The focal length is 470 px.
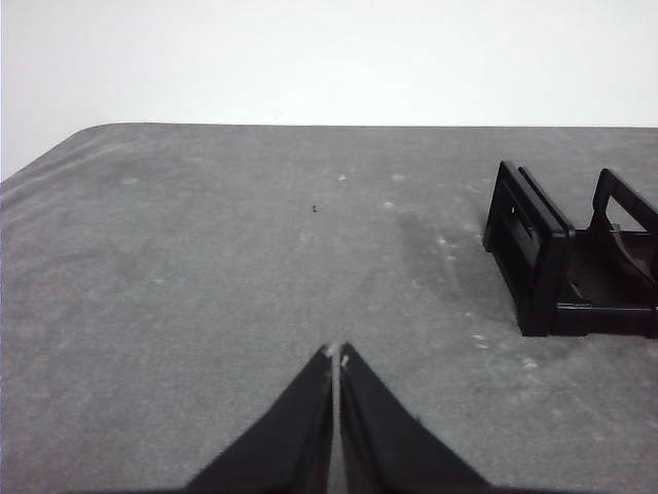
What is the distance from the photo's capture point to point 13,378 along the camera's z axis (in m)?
0.280

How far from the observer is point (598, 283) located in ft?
1.180

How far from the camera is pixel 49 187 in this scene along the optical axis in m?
0.514

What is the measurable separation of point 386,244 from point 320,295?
0.309ft

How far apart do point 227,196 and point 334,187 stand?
0.116 m

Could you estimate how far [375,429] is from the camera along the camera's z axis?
3.18 inches

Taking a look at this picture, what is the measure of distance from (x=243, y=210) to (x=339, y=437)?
28.0cm

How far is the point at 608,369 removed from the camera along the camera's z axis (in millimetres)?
289

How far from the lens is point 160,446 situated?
24.1cm

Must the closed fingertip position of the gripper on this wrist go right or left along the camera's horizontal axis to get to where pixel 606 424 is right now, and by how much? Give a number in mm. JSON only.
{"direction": "right", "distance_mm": 145}

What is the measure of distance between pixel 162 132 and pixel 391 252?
44.5cm

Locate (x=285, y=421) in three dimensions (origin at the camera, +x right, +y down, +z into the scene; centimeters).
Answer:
(-0.9, 3.1, 8.4)

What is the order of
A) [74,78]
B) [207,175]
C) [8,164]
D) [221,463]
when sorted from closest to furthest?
1. [221,463]
2. [207,175]
3. [74,78]
4. [8,164]

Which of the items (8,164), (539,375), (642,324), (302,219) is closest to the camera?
(539,375)

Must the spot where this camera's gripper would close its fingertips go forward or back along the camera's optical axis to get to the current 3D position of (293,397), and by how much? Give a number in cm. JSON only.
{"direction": "back", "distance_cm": 3.0}

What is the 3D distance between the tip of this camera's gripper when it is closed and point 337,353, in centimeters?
0.9

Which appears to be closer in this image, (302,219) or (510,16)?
(302,219)

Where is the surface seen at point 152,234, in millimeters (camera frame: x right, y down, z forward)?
(-168, -12, 428)

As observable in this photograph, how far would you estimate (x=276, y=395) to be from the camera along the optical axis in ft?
0.884

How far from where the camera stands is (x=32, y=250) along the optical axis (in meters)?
0.403

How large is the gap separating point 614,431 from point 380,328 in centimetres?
14.3

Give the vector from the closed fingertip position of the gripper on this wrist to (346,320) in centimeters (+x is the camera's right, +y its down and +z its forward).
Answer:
(0.6, 2.1, 20.2)

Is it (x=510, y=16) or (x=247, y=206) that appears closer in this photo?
(x=247, y=206)

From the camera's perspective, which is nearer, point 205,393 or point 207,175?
point 205,393

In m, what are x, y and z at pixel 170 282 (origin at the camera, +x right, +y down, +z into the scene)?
(-0.129, 0.027, 0.363)

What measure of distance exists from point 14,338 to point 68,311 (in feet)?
0.117

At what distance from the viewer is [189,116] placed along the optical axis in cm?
70.7
